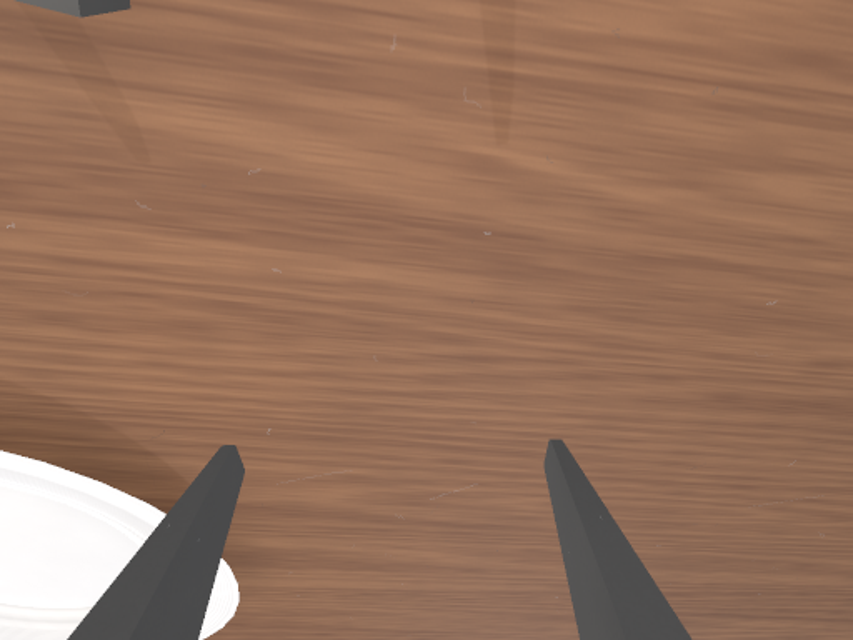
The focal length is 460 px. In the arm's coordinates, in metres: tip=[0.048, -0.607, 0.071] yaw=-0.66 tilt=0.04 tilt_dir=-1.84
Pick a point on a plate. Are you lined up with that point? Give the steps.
Plate: at (72, 549)
Where the gripper would land: (396, 353)
Offset right in the picture ~ -0.179 m
Offset up in the picture ~ -0.130 m
Picture right, in the arm's axes = (cos(yaw), sin(yaw)) = (cos(-0.66), sin(-0.66)) = (0.790, -0.613)
Picture up, in the arm's axes = (-sin(yaw), cos(yaw)) = (0.613, 0.790)
Move = offset right * picture right + offset up * picture up = -0.179 * (0.790, -0.613) + (-0.130) * (0.613, 0.790) = (-0.221, 0.007) m
Target = tip + move = (0.048, -0.607) + (-0.221, 0.007) = (-0.173, -0.600) m
Length of the move = sqrt((-0.221)**2 + 0.007**2) = 0.221 m
Lined up (within 0.02 m)? 0.221 >= 0.02, so no
